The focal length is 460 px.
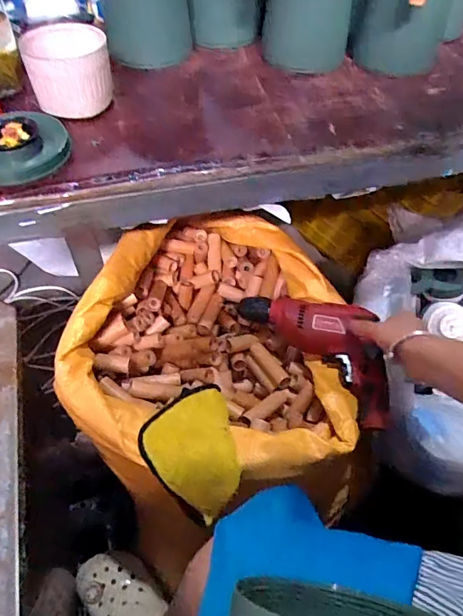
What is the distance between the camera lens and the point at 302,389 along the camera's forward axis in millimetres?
659

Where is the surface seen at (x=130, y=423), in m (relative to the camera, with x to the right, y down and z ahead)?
(-0.119, 0.137, 0.540)

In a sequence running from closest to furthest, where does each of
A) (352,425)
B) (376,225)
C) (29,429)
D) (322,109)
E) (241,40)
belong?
1. (352,425)
2. (322,109)
3. (241,40)
4. (29,429)
5. (376,225)

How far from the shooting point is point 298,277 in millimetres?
715

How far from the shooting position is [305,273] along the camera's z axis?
0.711 m

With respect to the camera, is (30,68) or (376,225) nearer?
(30,68)

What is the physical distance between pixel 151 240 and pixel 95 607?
55.9 cm

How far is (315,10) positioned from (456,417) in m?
0.688

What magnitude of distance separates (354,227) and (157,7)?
2.260 feet

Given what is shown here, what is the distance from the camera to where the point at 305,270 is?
2.340 ft

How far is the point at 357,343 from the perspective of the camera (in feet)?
2.029

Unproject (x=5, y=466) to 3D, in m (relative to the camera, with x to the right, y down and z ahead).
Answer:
(-0.243, 0.171, 0.493)

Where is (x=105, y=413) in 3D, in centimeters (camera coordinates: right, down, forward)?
(-14.8, 12.4, 53.5)

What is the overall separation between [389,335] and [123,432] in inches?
13.11

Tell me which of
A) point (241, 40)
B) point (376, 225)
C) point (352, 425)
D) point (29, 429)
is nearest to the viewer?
point (352, 425)

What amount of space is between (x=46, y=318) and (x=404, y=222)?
3.146ft

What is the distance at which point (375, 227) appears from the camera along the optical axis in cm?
114.4

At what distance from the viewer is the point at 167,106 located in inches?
26.36

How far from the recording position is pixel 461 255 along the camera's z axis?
704 mm

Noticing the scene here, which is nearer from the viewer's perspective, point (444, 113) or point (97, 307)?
point (97, 307)

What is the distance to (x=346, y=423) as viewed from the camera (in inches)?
21.99
